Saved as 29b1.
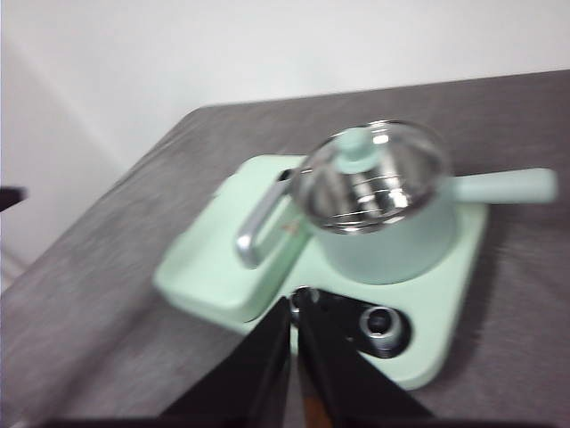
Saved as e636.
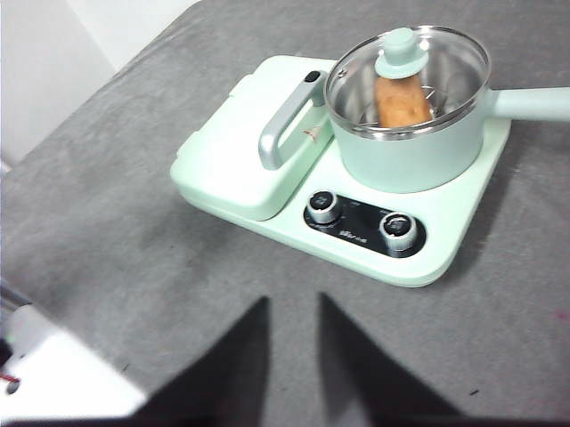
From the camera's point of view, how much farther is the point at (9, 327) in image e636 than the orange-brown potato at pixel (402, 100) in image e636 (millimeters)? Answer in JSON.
{"value_mm": 165}
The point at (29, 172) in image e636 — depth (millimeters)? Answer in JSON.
{"value_mm": 769}
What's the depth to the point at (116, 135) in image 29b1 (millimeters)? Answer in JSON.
{"value_mm": 1458}
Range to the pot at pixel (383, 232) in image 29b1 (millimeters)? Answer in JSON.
{"value_mm": 353}
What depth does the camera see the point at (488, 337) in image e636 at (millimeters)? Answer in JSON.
{"value_mm": 367}
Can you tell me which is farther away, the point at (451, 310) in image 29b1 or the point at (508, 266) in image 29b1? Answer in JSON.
{"value": "point at (508, 266) in image 29b1"}
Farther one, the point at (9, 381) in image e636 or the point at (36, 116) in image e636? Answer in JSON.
{"value": "point at (36, 116) in image e636"}
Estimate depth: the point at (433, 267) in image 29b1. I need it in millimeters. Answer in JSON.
{"value_mm": 397}
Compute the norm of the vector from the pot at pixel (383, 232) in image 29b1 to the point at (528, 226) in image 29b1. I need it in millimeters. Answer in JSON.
{"value_mm": 212}
